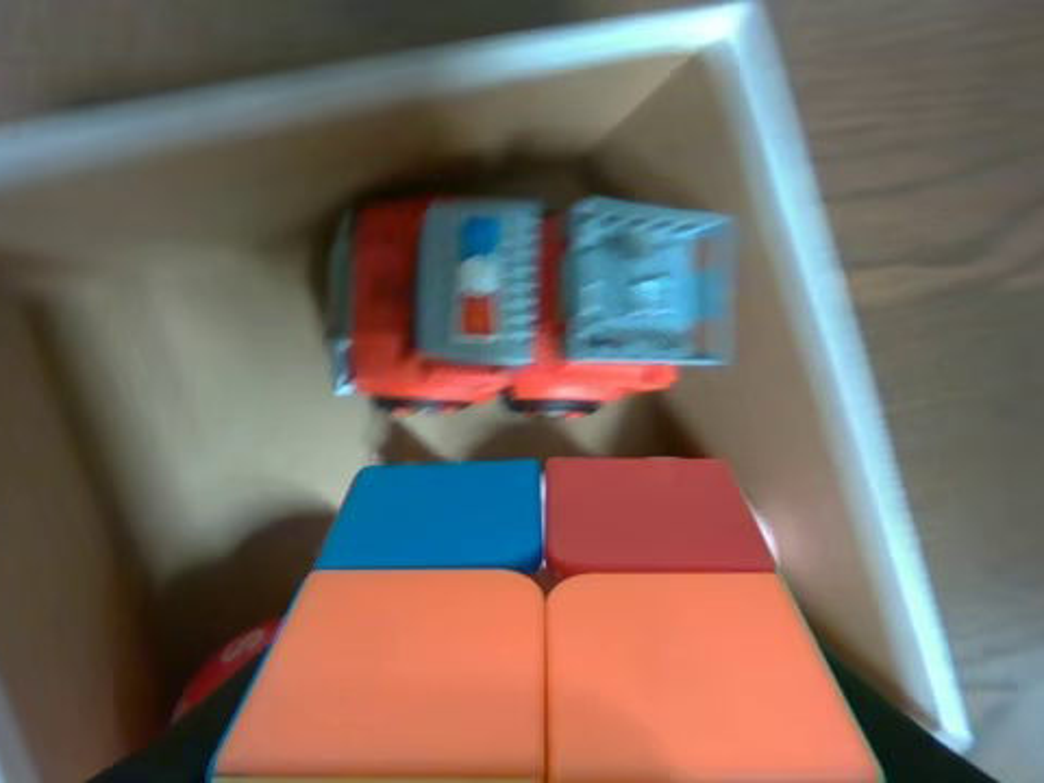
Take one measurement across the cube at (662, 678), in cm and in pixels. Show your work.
Actual span ≈ 2.5 cm
Edge pixels: (549, 678), (831, 678)
Span in pixels = 831 - 549 = 282 px
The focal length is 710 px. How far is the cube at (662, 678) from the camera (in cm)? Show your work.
Depth = focal length * actual span / span in pixels = 710 * 2.5 / 282 = 6.3 cm
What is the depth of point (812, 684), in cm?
6.2
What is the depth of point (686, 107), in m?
0.181
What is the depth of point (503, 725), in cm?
5.7
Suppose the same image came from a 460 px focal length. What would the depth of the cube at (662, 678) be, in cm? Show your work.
Depth = focal length * actual span / span in pixels = 460 * 2.5 / 282 = 4.1 cm
